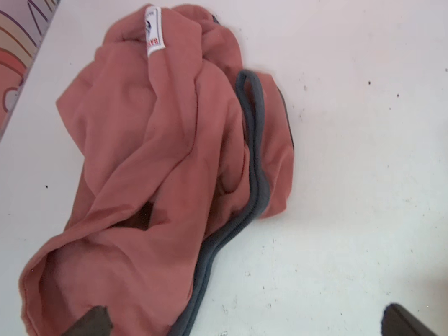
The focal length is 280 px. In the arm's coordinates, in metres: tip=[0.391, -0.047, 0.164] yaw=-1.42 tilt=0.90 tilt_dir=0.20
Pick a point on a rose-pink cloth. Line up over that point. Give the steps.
Rose-pink cloth: at (171, 159)
Spot straight below the gripper: (253, 310)
Error right in the image: about -0.061 m
Error up in the image: about 0.104 m
Image right, in the arm's axes = (cos(yaw), sin(yaw)) = (cos(-1.42), sin(-1.42)) = (0.150, -0.989)
Image up, in the arm's axes = (-sin(yaw), cos(yaw)) = (0.989, 0.150)
Move = error right * image right + error up * image up = -0.061 * (0.150, -0.989) + 0.104 * (0.989, 0.150) = (0.094, 0.076) m
Goal = tip + move = (0.391, -0.047) + (0.094, 0.076) = (0.485, 0.029) m
Length of the move = sqrt(0.094^2 + 0.076^2) = 0.121 m
Lined up before the move (within 0.02 m)? 0.121 >= 0.02, so no
